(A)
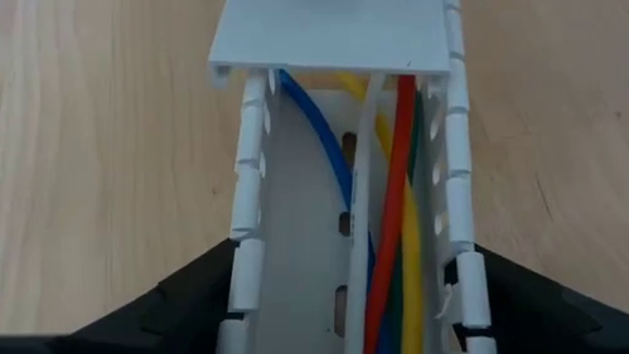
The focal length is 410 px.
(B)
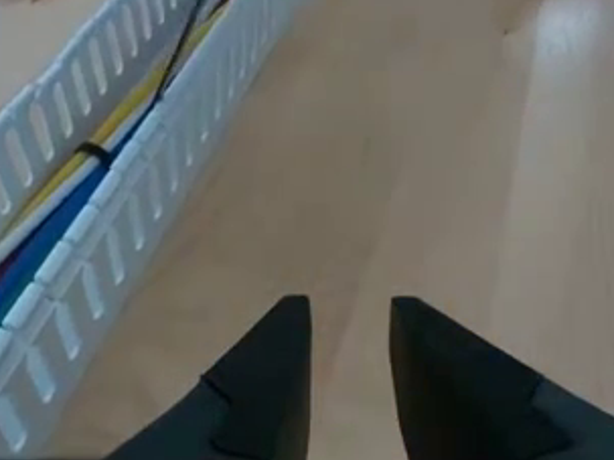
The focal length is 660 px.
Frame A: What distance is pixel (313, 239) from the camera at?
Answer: around 12.1 centimetres
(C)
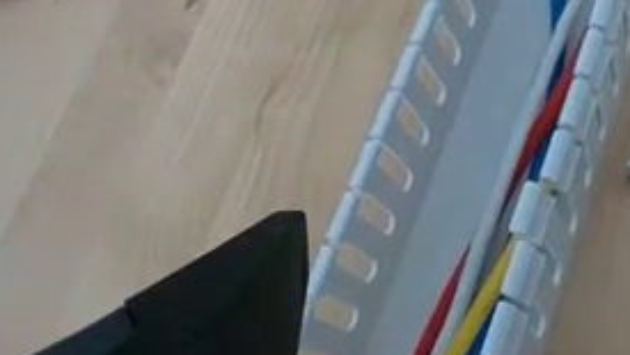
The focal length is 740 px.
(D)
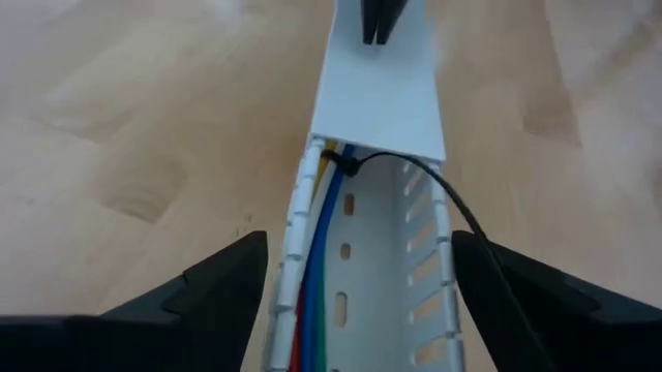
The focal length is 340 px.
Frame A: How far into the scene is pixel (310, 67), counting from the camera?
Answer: around 9.4 centimetres
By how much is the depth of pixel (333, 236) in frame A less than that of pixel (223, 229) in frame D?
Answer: 2.5 centimetres
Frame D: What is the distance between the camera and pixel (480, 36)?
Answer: around 30.0 centimetres
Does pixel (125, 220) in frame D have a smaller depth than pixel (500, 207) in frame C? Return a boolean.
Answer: true
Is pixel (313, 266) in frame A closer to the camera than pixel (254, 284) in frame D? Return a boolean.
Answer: false
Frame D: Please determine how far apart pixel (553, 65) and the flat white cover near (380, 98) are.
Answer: around 25.7 centimetres
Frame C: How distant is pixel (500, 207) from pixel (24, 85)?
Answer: around 21.2 centimetres
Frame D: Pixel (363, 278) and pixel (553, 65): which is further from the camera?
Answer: pixel (553, 65)
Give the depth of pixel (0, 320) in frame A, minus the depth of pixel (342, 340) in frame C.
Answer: -9.5 centimetres
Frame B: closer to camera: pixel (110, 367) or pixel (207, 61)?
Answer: pixel (110, 367)
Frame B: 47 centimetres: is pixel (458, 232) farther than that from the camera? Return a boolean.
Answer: false
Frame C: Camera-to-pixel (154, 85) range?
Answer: around 29.8 centimetres
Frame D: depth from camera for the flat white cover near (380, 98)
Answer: around 13.2 centimetres
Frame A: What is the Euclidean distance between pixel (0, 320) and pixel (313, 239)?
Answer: around 9.9 centimetres
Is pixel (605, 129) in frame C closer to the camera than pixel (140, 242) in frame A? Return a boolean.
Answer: false
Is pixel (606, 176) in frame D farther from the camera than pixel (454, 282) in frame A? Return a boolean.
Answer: true
